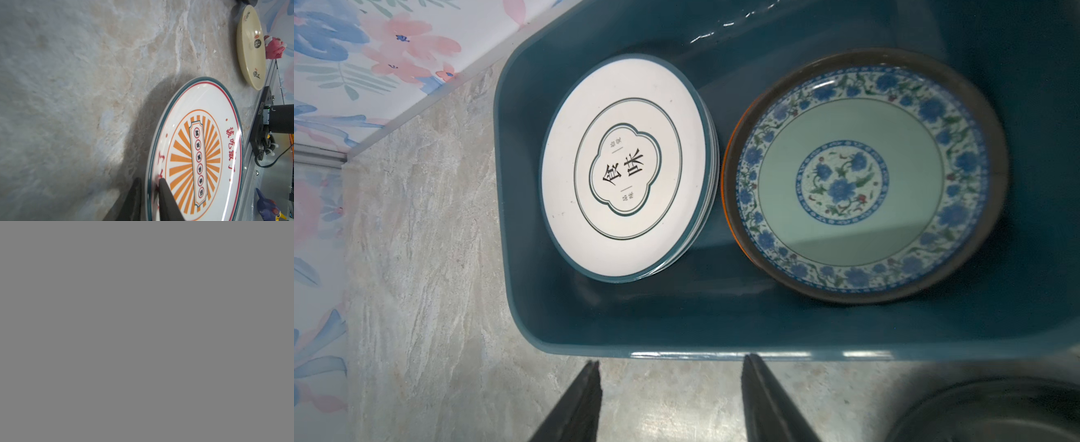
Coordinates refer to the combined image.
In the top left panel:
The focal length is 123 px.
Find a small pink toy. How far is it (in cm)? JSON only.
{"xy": [273, 46], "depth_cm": 33.9}
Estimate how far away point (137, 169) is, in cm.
9.8
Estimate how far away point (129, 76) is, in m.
0.097
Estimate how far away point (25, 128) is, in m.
0.062
